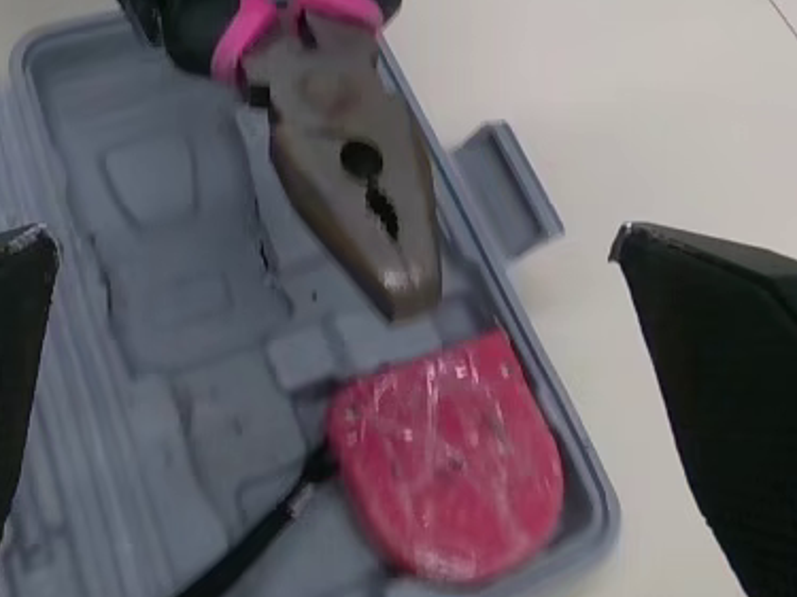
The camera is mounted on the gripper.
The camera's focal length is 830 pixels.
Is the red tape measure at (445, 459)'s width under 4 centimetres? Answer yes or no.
no
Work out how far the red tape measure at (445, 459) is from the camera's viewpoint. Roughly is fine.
0.22 metres
